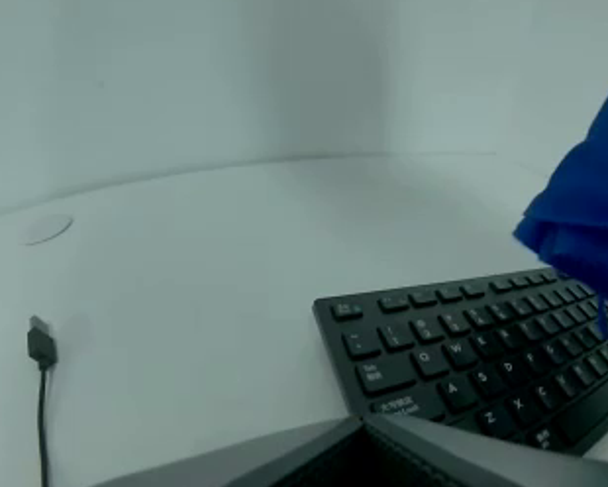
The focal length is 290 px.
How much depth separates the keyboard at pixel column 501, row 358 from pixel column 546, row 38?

397 mm

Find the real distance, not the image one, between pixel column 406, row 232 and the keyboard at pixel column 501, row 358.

175 mm

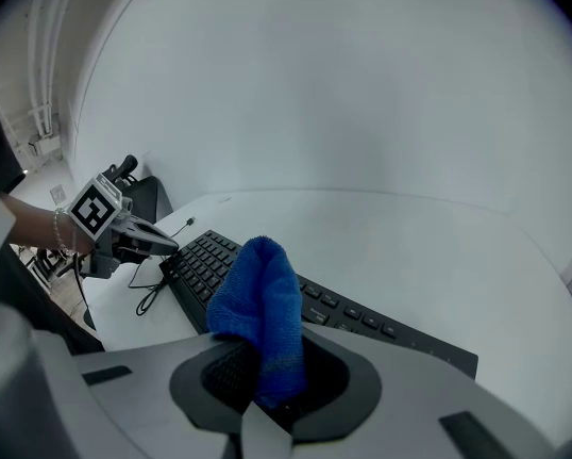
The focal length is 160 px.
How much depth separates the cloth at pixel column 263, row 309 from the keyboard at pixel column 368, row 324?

37 mm

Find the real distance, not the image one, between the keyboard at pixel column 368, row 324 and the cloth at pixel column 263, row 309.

106 mm

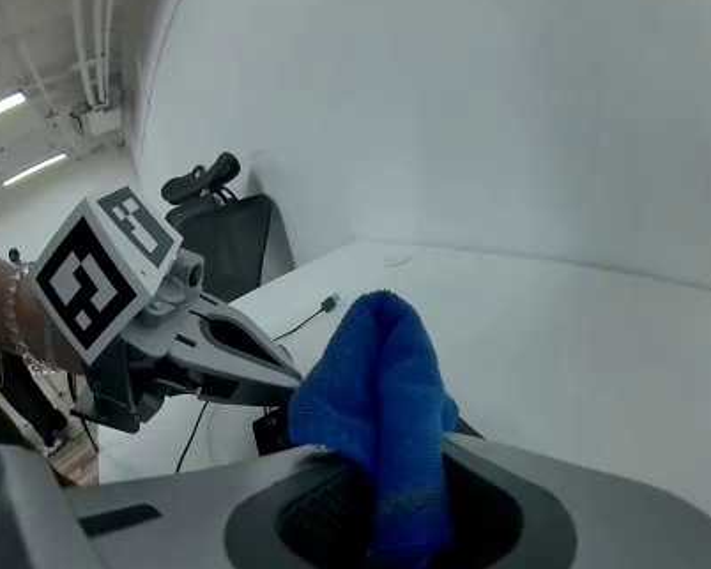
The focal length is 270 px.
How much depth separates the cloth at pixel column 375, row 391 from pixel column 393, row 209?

453 mm

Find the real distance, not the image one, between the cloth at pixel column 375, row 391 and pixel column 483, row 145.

418 mm

